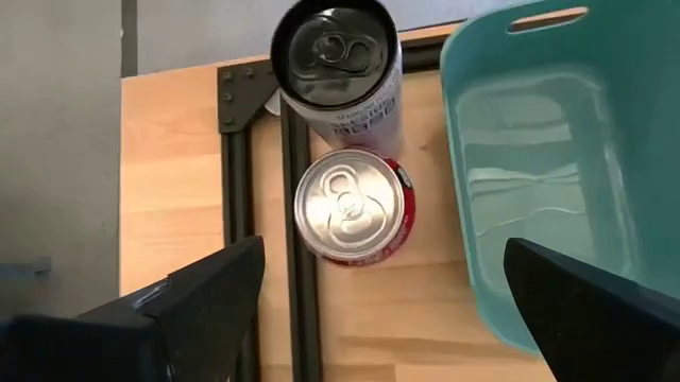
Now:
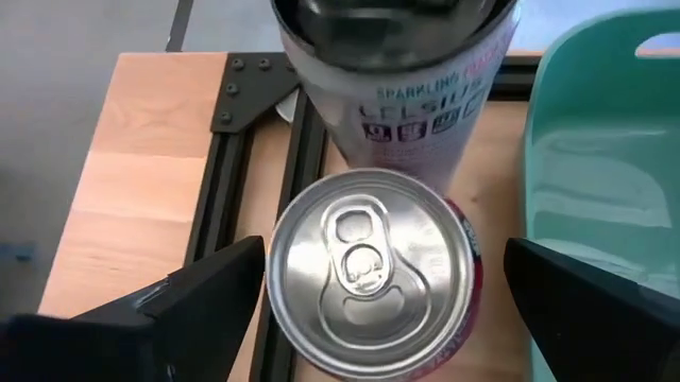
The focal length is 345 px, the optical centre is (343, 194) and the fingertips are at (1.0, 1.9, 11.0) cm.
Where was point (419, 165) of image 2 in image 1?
[370, 140]
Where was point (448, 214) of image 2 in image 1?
[388, 169]
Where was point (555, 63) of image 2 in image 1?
[452, 50]
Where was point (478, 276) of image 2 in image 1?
[410, 197]
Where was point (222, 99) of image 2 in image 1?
[222, 106]
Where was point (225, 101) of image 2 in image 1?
[225, 107]
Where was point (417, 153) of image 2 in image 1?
[367, 135]
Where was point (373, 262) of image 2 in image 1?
[352, 200]
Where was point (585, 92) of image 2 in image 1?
[485, 59]
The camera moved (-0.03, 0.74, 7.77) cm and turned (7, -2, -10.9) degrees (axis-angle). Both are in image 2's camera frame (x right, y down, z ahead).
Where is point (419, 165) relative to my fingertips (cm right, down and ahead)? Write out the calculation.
Match in image 1: (370, 140)
Lens distortion: small
Corrected for the turn = (370, 140) rotated by (-7, 2, 10.9) degrees = (387, 189)
Disparity in x = 387 - 419 = -32 px
Pixels from centre = 387 - 343 = 44 px
Depth = (focal length × move right - pixels from centre × move ahead) / disparity = (345 × (-0.03) - 44 × 7.77) / (-32) = (-10.35 - 341.88) / (-32) = -352.23 / (-32) = 11.0 cm
Right of the camera = (x - centre x) × depth / focal length = (419 - 343) × 11.0 / 345 = 2.4 cm
Down from the camera = (y - centre y) × depth / focal length = (165 - 194) × 11.0 / 345 = -0.9 cm
Offset = (right, down, depth) - fingertips = (2.4, -0.9, 11.0) - (1.0, 1.9, 11.0) = (1.4, -2.8, 0.0) cm
Between the fingers? no
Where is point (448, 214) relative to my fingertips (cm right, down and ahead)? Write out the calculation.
Match in image 1: (388, 169)
Lens distortion: small
Corrected for the turn = (388, 169) rotated by (-7, 2, 10.9) degrees = (400, 221)
Disparity in x = 400 - 448 = -48 px
Pixels from centre = 400 - 343 = 57 px
Depth = (focal length × move right - pixels from centre × move ahead) / disparity = (345 × (-0.03) - 57 × 7.77) / (-48) = (-10.35 - 442.89) / (-48) = -453.24 / (-48) = 9.4 cm
Right of the camera = (x - centre x) × depth / focal length = (448 - 343) × 9.4 / 345 = 2.9 cm
Down from the camera = (y - centre y) × depth / focal length = (214 - 194) × 9.4 / 345 = 0.5 cm
Offset = (right, down, depth) - fingertips = (2.9, 0.5, 9.4) - (1.0, 1.9, 11.0) = (1.9, -1.4, -1.6) cm
Between the fingers? maybe
